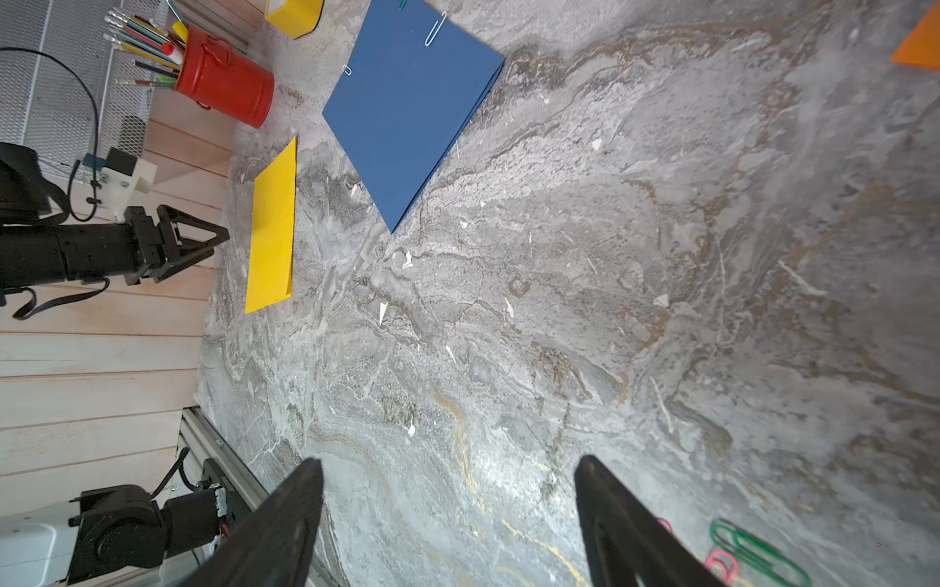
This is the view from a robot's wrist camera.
<question>which way should the gripper go, right or left, to line up with the red clip at pixel (725, 562)?</question>
<answer>Right.</answer>
<question>The green clip at pixel (757, 552) right or left of gripper?</question>
<answer>Right.</answer>
